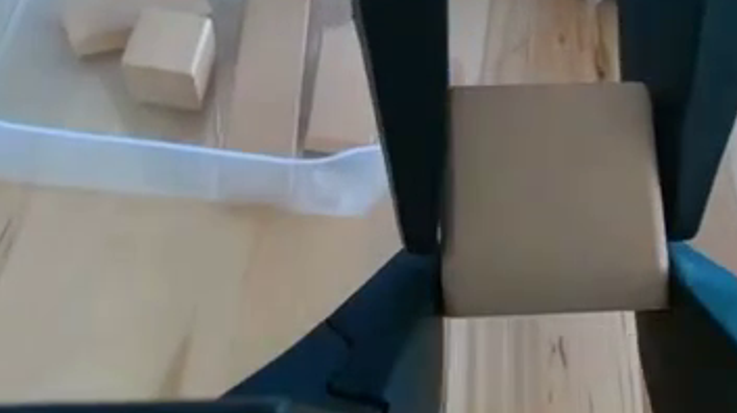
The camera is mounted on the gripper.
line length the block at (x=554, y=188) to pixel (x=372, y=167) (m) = 0.187
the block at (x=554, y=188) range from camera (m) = 0.086
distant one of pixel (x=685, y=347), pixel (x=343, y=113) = pixel (x=343, y=113)
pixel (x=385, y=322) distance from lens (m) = 0.076
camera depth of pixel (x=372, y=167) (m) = 0.271
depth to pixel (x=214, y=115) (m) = 0.321
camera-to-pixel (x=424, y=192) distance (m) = 0.086
